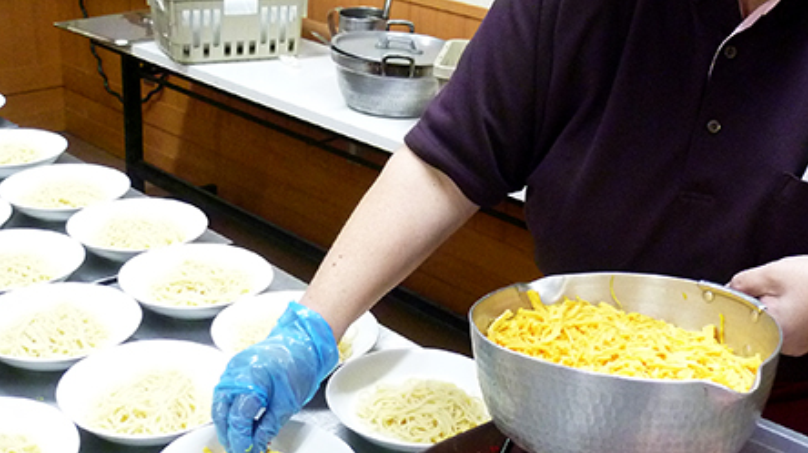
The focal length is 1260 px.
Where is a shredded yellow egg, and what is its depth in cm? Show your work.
Pixel: (621, 342)
Edge pixels: (497, 321), (759, 368)
Apparent span = √((759 − 497)² + (368 − 321)²) = 266 px
Physical span ≈ 23.2 cm
Depth = focal length × physical span ÷ apparent span = 1260 × 23.2 ÷ 266 = 109.9 cm
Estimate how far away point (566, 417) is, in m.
1.004
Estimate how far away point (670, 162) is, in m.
1.363
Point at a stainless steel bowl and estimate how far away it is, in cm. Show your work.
Pixel: (625, 401)
Edge pixels: (479, 382), (770, 382)
Apparent span = 770 − 479 = 291 px
Physical span ≈ 23.5 cm
Depth = focal length × physical span ÷ apparent span = 1260 × 23.5 ÷ 291 = 101.8 cm
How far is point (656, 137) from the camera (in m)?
1.367
